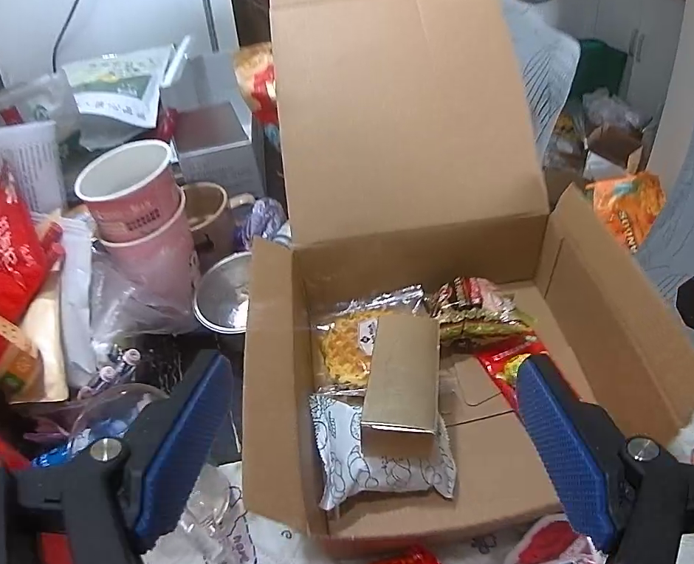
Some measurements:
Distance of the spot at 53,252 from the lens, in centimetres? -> 34.0cm
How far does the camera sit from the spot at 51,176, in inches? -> 14.9in
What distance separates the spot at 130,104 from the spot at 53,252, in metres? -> 0.258m
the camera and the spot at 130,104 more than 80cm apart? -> Nope
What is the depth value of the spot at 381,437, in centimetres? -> 26.0cm
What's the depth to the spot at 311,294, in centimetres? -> 41.0cm
